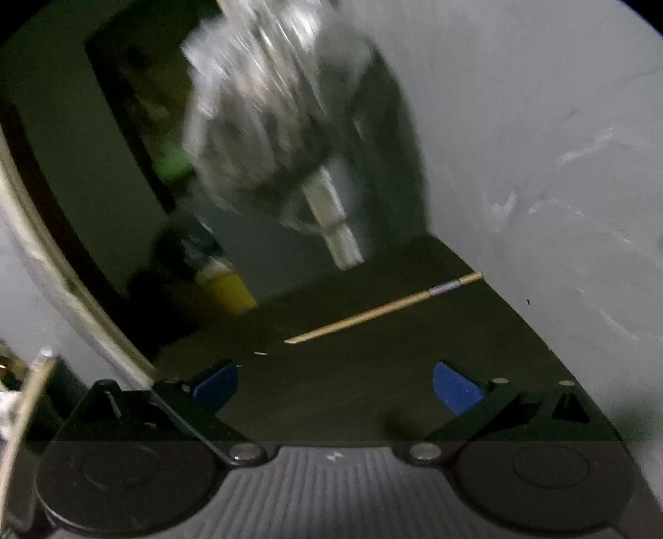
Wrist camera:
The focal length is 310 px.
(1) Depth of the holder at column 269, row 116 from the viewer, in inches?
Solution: It's 10.5in away.
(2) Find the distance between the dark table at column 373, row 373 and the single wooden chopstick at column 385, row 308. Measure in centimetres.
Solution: Straight line: 9.0cm.
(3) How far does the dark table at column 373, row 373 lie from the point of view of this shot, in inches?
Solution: The dark table at column 373, row 373 sits about 11.5in away.
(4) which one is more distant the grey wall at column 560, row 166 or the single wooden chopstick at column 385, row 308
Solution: I'd go with the single wooden chopstick.
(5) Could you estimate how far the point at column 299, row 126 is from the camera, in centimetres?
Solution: Roughly 27.7cm.
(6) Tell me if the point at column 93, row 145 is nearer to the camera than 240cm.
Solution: yep
